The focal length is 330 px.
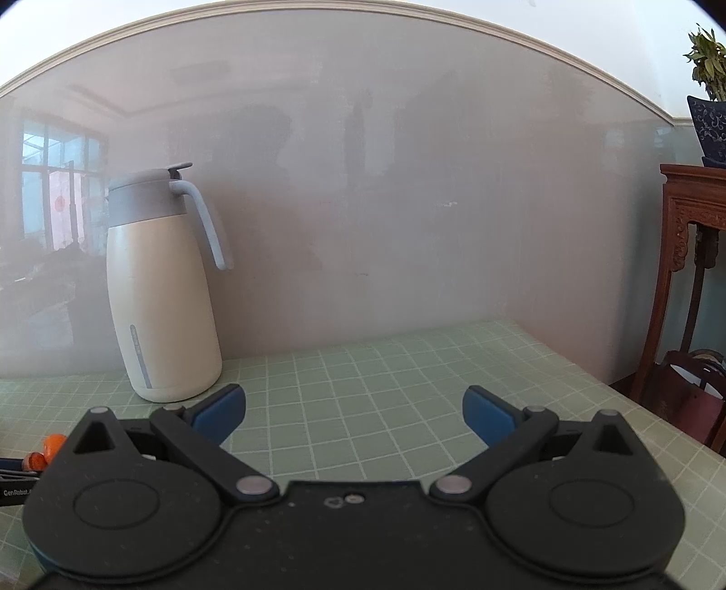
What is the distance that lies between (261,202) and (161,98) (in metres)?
0.23

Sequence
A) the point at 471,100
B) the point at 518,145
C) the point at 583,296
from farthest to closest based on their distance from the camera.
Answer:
the point at 583,296
the point at 518,145
the point at 471,100

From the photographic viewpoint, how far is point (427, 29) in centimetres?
40.2

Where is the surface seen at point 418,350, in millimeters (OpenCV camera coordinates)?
(87, 57, 459)

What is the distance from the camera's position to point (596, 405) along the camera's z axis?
0.946ft

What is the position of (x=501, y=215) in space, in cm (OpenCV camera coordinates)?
(24.6, -15.7, 51.8)

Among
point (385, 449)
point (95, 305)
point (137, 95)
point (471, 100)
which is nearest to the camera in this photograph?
point (385, 449)

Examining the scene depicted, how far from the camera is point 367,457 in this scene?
0.890ft

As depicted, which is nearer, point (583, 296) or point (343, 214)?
point (343, 214)

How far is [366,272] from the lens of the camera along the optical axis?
494 millimetres

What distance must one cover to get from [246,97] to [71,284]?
39.3cm

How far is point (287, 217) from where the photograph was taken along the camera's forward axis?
448 mm

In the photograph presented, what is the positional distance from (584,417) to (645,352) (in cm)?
52.5

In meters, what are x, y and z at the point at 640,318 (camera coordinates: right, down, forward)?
(0.809, 0.027, 0.703)

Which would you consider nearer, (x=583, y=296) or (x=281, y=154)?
(x=281, y=154)

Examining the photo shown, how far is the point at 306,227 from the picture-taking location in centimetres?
45.8

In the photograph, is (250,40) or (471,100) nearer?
(250,40)

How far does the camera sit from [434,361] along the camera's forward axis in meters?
0.43

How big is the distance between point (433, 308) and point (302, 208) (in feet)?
0.84

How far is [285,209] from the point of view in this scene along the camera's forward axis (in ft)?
1.46

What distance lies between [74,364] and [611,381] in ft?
4.08

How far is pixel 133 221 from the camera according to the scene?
29.6 cm

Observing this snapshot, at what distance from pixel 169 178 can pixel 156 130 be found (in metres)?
0.15
